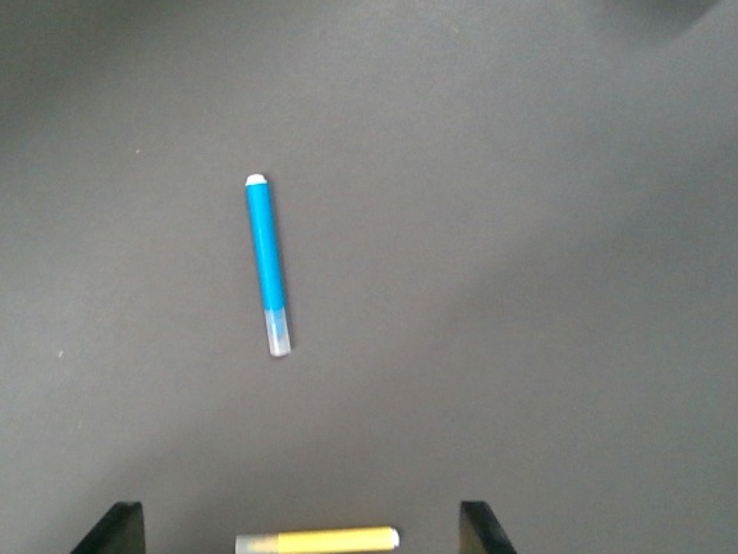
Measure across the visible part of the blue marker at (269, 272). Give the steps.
Actual span ≈ 13.7 cm
Endpoints: (255, 174), (282, 356)
Span in pixels = √((282 - 255)² + (356 - 174)²) = 184 px
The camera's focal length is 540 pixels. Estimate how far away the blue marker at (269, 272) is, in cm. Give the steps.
Depth = focal length × actual span / span in pixels = 540 × 13.7 / 184 = 40.2 cm
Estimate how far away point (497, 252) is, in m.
0.41
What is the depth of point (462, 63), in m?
0.38
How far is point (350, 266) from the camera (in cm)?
40.9
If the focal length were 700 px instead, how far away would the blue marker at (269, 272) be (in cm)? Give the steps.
Depth = focal length × actual span / span in pixels = 700 × 13.7 / 184 = 52.1 cm
